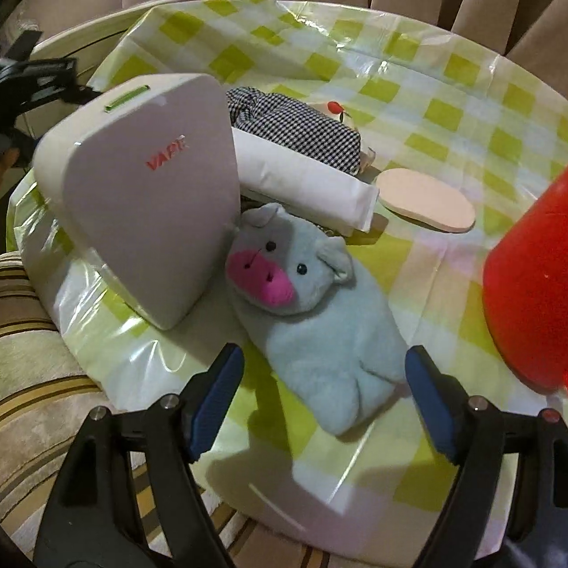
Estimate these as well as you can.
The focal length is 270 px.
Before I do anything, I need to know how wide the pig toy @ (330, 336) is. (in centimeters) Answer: about 7.2 cm
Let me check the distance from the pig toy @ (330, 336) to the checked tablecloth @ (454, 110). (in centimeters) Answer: about 42.2 cm
